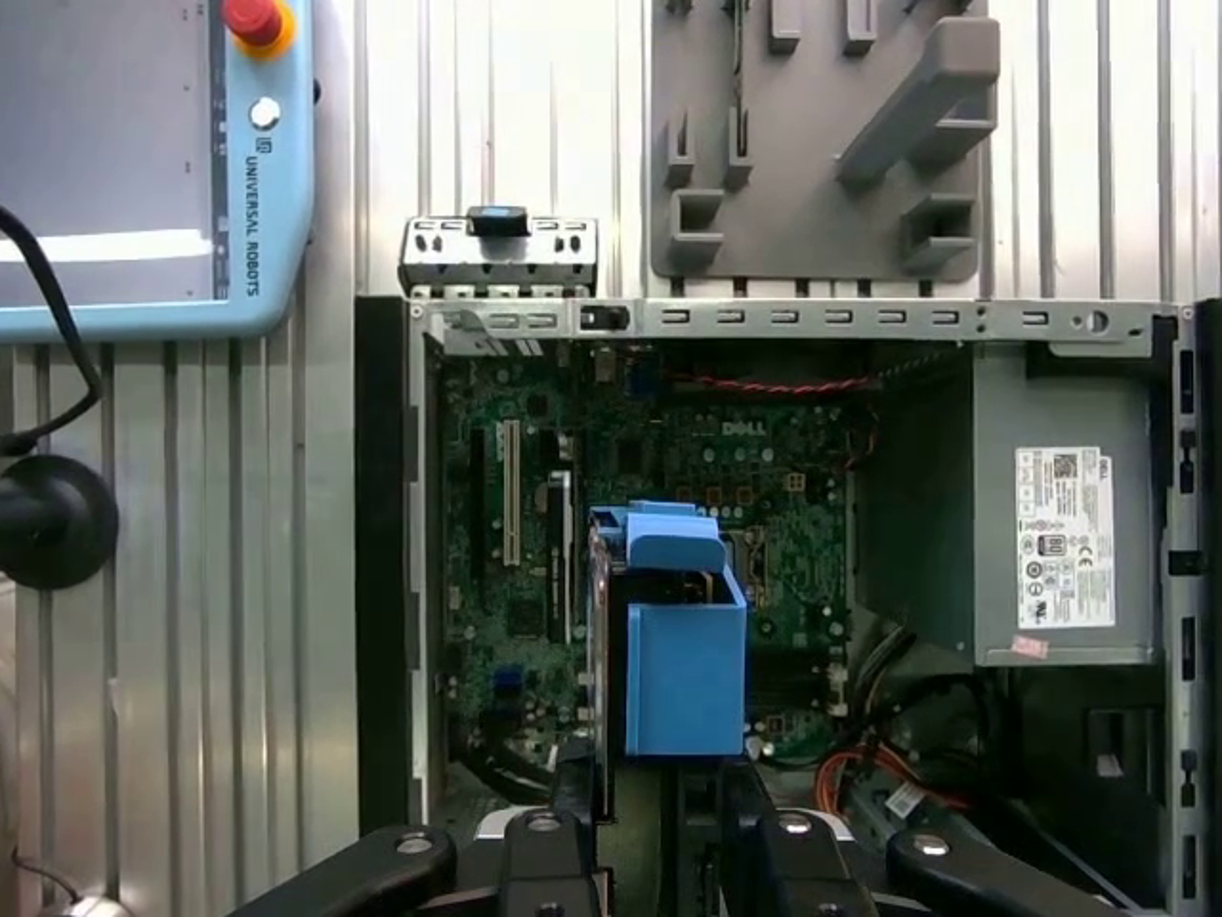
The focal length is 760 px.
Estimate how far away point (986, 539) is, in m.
0.32
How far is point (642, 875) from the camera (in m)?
0.13
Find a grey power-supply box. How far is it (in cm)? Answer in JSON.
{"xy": [1041, 518], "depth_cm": 32.1}
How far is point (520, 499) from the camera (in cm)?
44.9
